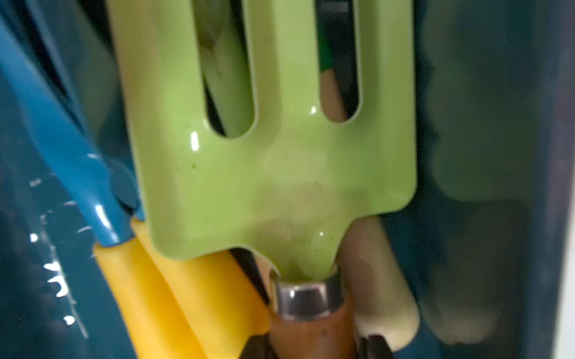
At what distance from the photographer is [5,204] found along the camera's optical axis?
0.445 ft

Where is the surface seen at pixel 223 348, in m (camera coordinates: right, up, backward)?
(-0.017, -0.044, -0.104)

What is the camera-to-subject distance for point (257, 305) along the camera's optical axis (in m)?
0.105

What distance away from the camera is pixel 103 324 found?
0.510ft

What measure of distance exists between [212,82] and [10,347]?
0.127 meters

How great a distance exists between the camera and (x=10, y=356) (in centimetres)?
14.3

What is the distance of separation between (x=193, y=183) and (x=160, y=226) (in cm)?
1.2

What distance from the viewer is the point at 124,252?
108 millimetres

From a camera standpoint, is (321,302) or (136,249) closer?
(321,302)

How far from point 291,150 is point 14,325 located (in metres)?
0.130

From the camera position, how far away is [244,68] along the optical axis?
0.295 ft

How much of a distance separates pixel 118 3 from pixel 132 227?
5.6 centimetres

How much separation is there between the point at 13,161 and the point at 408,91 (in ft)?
0.437

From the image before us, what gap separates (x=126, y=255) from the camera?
108 mm

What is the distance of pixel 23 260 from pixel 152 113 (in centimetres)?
10.3

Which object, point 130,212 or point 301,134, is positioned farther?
point 130,212

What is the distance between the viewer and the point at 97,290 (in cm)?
14.9

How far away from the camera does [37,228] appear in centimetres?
14.1

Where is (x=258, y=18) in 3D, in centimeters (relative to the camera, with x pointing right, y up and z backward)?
(-0.6, 3.4, -7.8)

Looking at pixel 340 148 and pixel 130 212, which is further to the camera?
pixel 130 212

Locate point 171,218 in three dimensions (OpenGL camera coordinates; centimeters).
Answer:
(-2.6, -0.8, -8.3)
